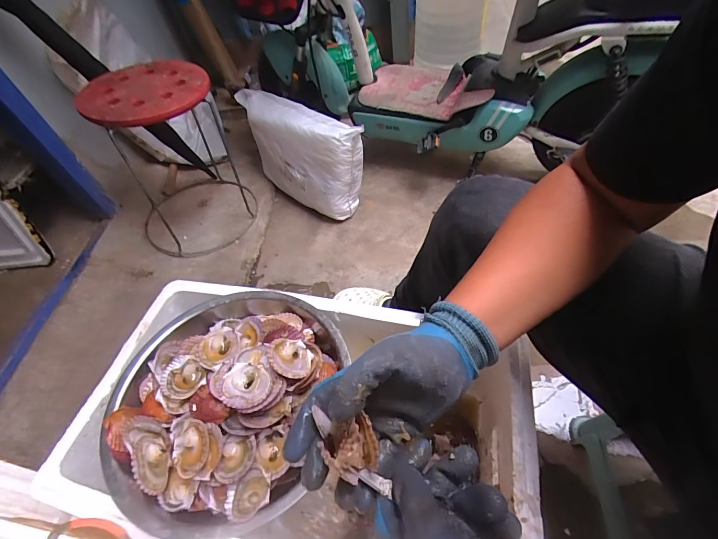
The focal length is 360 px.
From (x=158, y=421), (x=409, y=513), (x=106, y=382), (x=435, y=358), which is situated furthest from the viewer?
(x=106, y=382)

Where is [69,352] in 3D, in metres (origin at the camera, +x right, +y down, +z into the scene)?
(-0.756, 0.218, 0.950)

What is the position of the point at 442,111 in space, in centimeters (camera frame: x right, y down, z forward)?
(25.1, -47.8, 110.0)

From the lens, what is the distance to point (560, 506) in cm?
66.9

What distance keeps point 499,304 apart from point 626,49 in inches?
32.19

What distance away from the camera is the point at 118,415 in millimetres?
546

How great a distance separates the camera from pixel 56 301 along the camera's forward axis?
102.0cm

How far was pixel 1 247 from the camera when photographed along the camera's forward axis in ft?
3.81

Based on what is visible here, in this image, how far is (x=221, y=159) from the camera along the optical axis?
1.47 m

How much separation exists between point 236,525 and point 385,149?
127.3cm

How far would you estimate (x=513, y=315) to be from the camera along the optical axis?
32.8 centimetres

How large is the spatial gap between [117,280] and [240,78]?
48.09 inches

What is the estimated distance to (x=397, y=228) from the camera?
46.71 inches

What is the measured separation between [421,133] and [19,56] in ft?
3.74

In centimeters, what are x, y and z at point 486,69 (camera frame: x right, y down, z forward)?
(37.0, -58.2, 106.0)

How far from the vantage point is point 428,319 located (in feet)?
1.08

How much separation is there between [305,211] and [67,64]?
78.4 cm

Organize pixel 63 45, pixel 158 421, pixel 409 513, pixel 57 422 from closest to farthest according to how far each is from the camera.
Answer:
pixel 409 513 → pixel 158 421 → pixel 57 422 → pixel 63 45

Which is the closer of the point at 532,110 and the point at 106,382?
the point at 106,382

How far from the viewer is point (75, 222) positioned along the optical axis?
1.26 metres

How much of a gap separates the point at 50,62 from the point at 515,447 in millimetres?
1486

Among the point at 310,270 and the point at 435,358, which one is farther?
the point at 310,270

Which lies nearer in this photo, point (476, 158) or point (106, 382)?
point (106, 382)
